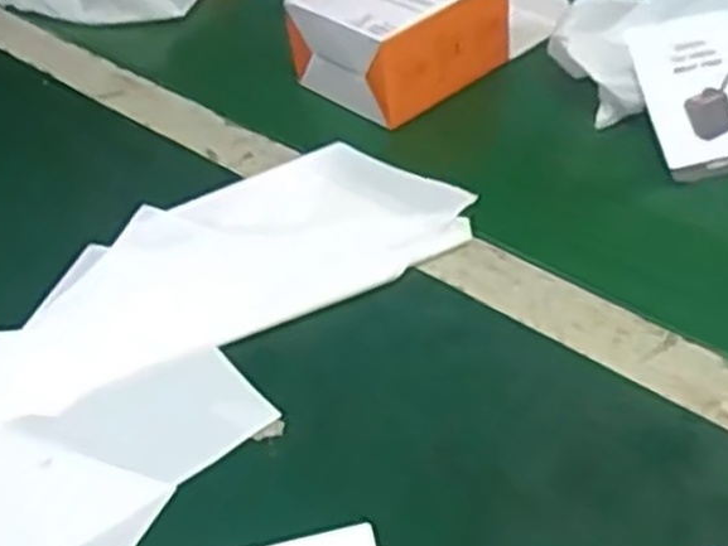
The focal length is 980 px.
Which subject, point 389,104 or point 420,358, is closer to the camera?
point 420,358

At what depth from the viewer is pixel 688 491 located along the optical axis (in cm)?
39.3

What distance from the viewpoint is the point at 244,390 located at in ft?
1.537

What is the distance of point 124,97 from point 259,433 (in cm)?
33.7

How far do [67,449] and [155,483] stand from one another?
0.170 feet

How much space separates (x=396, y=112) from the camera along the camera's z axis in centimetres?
63.2

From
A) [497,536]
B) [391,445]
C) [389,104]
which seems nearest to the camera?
[497,536]

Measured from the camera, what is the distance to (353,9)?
0.627 meters

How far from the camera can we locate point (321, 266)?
0.521 meters

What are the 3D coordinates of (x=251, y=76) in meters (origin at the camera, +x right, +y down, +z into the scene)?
(-0.098, -0.171, 0.861)

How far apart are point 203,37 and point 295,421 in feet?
1.551

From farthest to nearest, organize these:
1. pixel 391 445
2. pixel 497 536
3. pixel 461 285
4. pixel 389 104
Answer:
pixel 389 104 → pixel 461 285 → pixel 391 445 → pixel 497 536

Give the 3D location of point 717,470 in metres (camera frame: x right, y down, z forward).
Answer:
(0.145, 0.081, 0.397)

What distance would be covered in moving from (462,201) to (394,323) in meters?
0.108

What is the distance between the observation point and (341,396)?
457 mm

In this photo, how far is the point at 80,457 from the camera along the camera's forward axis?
44.8 centimetres

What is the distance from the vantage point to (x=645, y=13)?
62.2cm

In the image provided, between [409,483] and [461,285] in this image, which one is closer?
[409,483]

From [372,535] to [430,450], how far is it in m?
0.048

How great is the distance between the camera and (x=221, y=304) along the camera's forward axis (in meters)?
0.506

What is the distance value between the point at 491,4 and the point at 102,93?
28.1cm

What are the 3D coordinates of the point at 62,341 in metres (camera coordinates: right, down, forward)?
(-0.155, 0.035, 0.500)

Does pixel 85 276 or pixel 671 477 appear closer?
pixel 671 477
